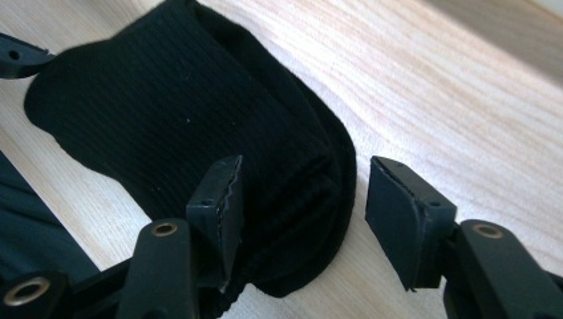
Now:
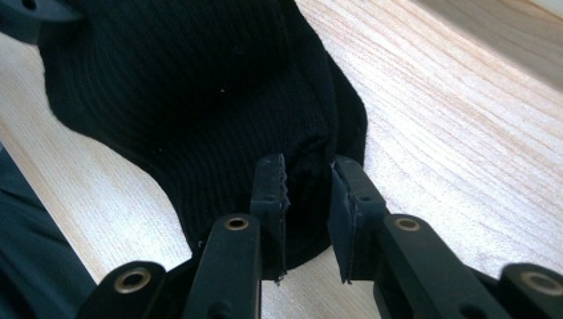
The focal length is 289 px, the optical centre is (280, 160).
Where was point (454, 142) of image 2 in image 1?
[404, 92]
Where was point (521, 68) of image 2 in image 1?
[459, 25]
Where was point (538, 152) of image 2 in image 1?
[474, 97]
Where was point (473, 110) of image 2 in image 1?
[420, 63]
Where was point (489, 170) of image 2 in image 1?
[434, 115]
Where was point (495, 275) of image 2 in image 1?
hidden
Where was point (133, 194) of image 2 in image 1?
hidden
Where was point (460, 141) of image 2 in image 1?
[409, 91]
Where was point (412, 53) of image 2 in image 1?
[366, 14]
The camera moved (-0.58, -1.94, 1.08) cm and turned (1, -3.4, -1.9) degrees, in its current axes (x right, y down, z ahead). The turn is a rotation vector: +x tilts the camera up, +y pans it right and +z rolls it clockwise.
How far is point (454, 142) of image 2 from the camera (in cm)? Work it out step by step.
In image 1: (404, 92)
Lens distortion: small
Corrected for the turn = (404, 92) rotated by (-1, 3.4, 1.9) degrees = (427, 100)
Shift in y = 100 - 142 = -42 px
Pixels from centre = 100 - 160 = -60 px
Depth = (focal length · move down - pixels from centre · move ahead) / shift = (289 · (-1.94) - (-60) · 1.08) / (-42) = (-560.66 - (-64.8)) / (-42) = -495.86 / (-42) = 11.8 cm
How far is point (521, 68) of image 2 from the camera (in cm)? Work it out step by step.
In image 1: (459, 25)
Lens distortion: small
Corrected for the turn = (459, 25) rotated by (-1, 3.4, 1.9) degrees = (487, 32)
Shift in y = 32 - 68 = -36 px
Pixels from centre = 32 - 160 = -128 px
Depth = (focal length · move down - pixels from centre · move ahead) / shift = (289 · (-1.94) - (-128) · 1.08) / (-36) = (-560.66 - (-138.24)) / (-36) = -422.42 / (-36) = 11.7 cm
